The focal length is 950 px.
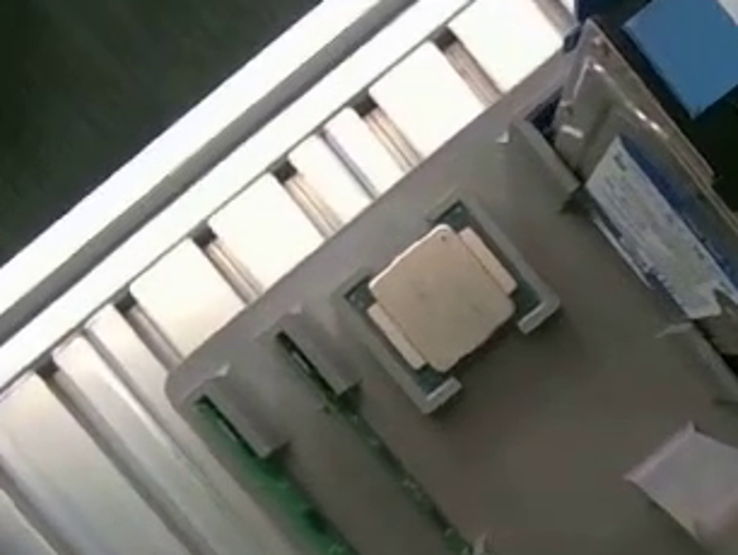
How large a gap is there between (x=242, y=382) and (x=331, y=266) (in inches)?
2.17

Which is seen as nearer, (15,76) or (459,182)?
(459,182)

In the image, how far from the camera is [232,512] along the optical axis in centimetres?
37.6

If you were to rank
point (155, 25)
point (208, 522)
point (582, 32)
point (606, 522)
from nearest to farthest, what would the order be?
1. point (582, 32)
2. point (606, 522)
3. point (208, 522)
4. point (155, 25)

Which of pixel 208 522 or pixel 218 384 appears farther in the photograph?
pixel 208 522

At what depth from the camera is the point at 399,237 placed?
36.7cm

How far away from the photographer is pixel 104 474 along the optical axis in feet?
1.259

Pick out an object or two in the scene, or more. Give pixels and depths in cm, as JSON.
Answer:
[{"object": "ram", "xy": [307, 505], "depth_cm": 35.5}, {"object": "tray", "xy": [565, 401], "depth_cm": 35.3}]

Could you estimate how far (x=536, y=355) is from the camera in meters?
0.356

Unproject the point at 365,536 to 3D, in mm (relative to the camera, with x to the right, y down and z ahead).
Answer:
(-1, 99, 360)

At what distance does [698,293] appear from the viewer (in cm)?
28.8

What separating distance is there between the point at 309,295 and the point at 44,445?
121mm

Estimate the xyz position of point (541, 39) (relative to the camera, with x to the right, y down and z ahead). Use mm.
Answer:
(67, -91, 372)

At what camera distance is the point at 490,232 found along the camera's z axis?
1.148 ft

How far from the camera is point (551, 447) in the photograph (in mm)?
353

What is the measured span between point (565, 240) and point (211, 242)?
14.1 centimetres

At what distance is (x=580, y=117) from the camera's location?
27.0 centimetres

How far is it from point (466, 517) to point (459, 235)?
10.7cm
